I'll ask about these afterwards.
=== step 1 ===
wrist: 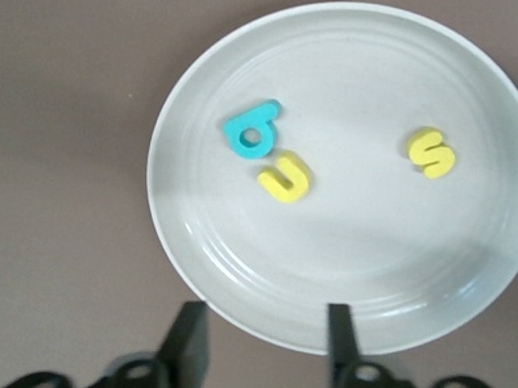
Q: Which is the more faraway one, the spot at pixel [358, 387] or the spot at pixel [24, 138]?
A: spot at pixel [24, 138]
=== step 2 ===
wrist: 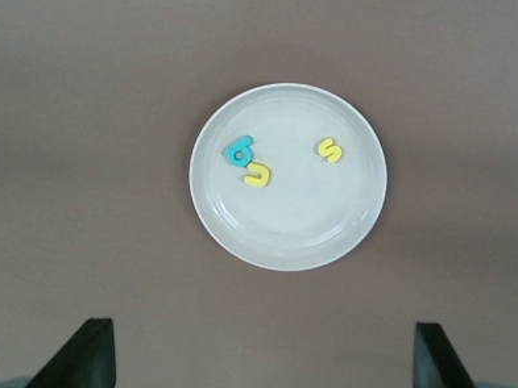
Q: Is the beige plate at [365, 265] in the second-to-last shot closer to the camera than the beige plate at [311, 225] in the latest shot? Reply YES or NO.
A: YES.
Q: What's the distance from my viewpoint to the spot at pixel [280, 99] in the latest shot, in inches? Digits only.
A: 19.8
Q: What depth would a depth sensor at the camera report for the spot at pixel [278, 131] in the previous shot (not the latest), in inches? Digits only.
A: 10.5
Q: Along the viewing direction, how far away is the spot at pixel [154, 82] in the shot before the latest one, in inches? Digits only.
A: 10.6
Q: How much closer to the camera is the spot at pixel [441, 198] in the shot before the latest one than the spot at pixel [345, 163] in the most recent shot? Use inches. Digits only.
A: 10.0
